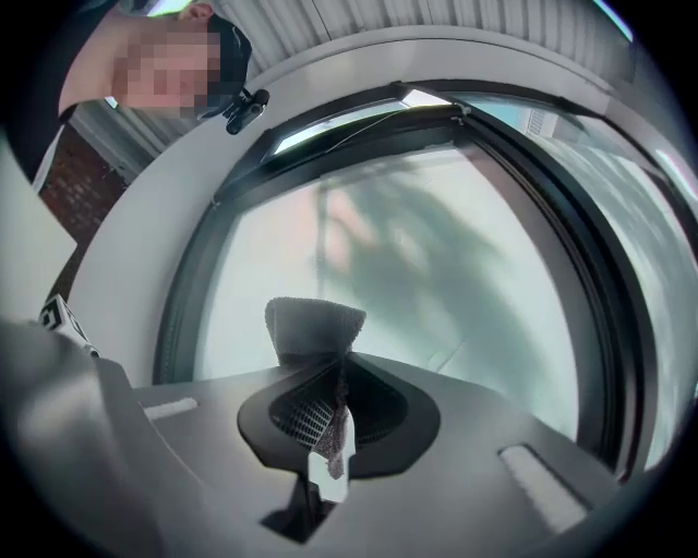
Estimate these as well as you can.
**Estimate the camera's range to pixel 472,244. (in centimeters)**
23 centimeters.

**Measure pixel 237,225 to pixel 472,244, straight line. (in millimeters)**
699 millimeters.

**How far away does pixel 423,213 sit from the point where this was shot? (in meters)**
0.29 meters.

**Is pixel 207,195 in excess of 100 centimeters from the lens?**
No.

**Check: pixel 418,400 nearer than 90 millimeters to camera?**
Yes.

